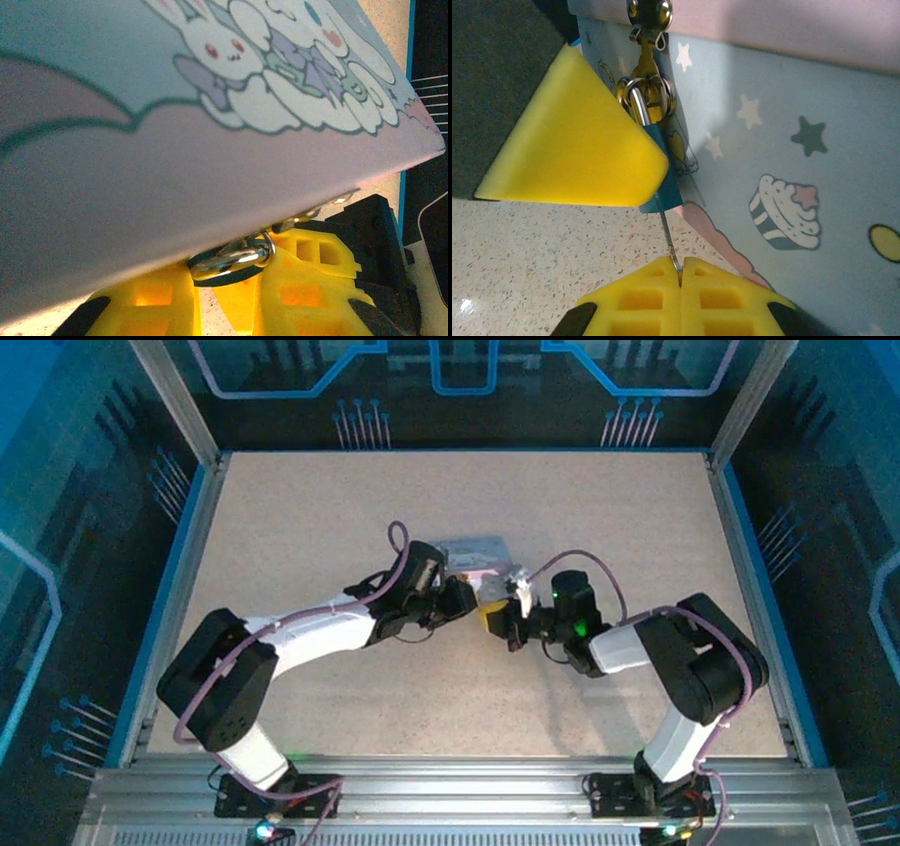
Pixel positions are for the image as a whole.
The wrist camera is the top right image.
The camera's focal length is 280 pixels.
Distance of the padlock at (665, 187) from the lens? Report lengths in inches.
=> It's 3.2 inches away.
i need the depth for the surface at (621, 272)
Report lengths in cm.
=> I'd estimate 18.0 centimetres.
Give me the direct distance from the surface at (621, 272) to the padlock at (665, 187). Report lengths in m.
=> Looks like 0.121 metres.
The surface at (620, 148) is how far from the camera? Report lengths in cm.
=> Close to 6.5 centimetres.
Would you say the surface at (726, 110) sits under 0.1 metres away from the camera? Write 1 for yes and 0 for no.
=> 1
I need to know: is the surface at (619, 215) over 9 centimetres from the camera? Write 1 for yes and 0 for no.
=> 1
